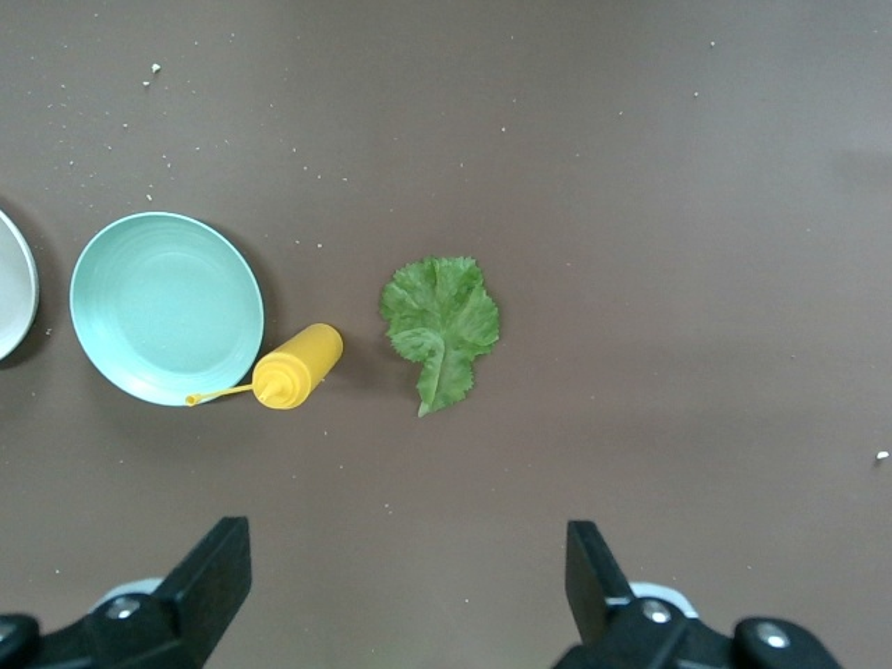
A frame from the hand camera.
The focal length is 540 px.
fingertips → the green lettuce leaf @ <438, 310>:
39.3 cm
